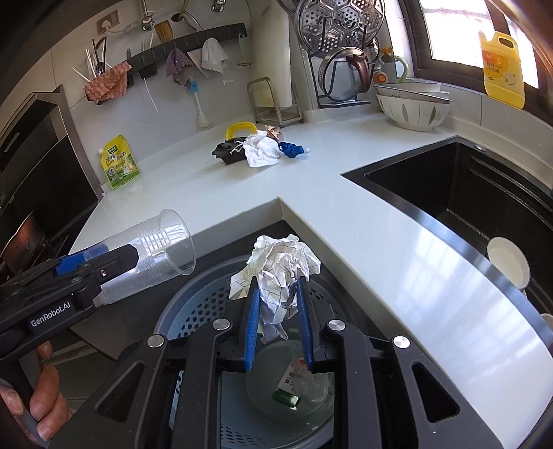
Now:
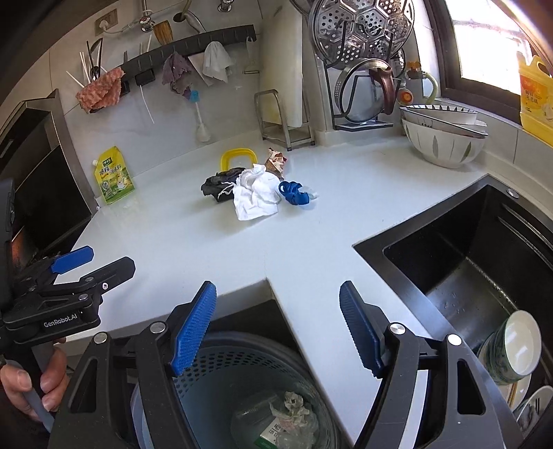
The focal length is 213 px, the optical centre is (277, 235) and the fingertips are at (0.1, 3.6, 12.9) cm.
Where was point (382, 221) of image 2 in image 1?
[362, 162]
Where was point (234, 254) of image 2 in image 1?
[248, 189]
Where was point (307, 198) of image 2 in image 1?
[303, 150]
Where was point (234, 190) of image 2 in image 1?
[244, 146]
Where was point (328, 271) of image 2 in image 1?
[324, 189]
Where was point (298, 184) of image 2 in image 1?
[293, 144]
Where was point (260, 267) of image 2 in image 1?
[271, 193]
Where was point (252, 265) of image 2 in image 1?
[263, 193]
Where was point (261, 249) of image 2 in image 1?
[270, 183]
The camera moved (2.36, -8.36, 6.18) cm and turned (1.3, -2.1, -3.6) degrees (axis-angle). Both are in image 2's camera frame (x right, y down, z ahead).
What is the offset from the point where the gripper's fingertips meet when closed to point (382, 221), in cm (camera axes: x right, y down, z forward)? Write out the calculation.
Match in image 1: (362, 162)
Lens distortion: too large to triangulate
Estimated depth ≈ 23.9 cm
Right of the camera ≈ 12.9 cm
Down from the camera ≈ -1.7 cm
Offset = (right, down, depth) - fingertips = (12.9, -1.7, 23.9) - (0.1, 3.6, 12.9) = (12.8, -5.3, 11.0) cm
Is that point where the fingertips would close? no
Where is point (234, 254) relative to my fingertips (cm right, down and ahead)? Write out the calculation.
Match in image 1: (248, 189)
Lens distortion: small
With the camera's turn undone = (248, 189) rotated by (-1.3, 2.1, 3.6) degrees = (259, 193)
Disparity in y = 193 - 254 = -61 px
Pixels from centre = 193 - 235 = -42 px
Depth = (focal length * move down - pixels from centre * move ahead) / disparity = (213 * (-8.36) - (-42) * 6.18) / (-61) = (-1780.68 - (-259.56)) / (-61) = -1521.12 / (-61) = 24.9 cm
Right of the camera = (x - centre x) * depth / focal length = (234 - 277) * 24.9 / 213 = -5.0 cm
Down from the camera = (y - centre y) * depth / focal length = (254 - 235) * 24.9 / 213 = 2.2 cm
Offset = (right, down, depth) - fingertips = (-5.0, 2.2, 24.9) - (0.1, 3.6, 12.9) = (-5.1, -1.4, 12.0) cm
Is that point where the fingertips would close? no
